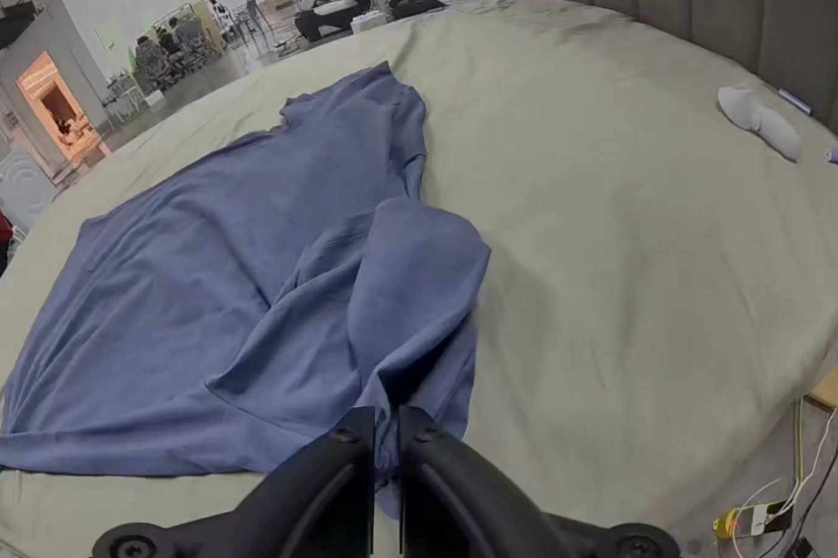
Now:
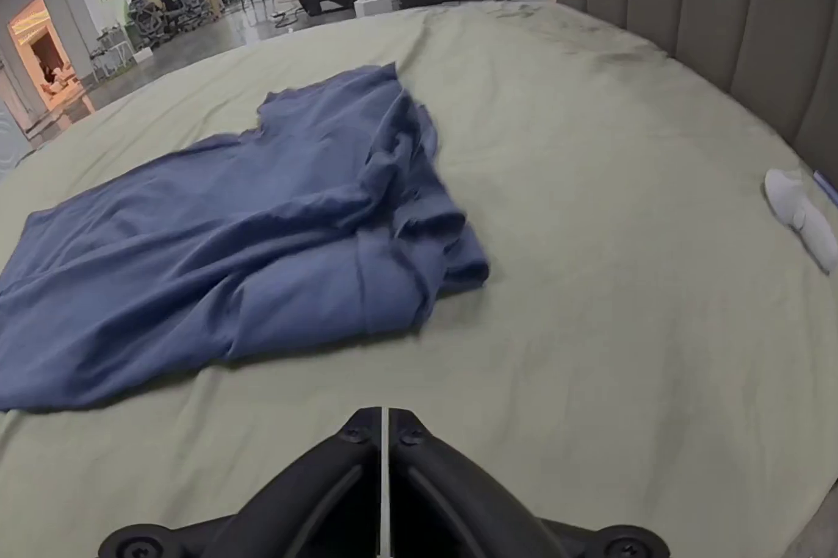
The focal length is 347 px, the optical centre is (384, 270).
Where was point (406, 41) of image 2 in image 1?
[397, 45]
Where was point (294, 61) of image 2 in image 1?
[304, 75]
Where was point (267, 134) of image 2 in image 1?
[291, 126]
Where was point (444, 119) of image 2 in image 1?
[431, 95]
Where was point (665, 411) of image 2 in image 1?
[628, 253]
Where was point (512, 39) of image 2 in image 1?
[488, 29]
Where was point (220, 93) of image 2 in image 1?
[244, 108]
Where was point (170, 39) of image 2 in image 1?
[177, 80]
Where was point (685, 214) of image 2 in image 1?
[635, 128]
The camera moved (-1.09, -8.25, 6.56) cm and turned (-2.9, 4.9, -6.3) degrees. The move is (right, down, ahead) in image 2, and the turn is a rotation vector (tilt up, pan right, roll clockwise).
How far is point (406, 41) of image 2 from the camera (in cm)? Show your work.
Match in image 1: (397, 45)
Lens distortion: too large to triangulate
Depth by eye ≈ 53.8 cm
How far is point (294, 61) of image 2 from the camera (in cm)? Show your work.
Match in image 1: (304, 75)
Lens distortion: too large to triangulate
Depth by eye ≈ 55.3 cm
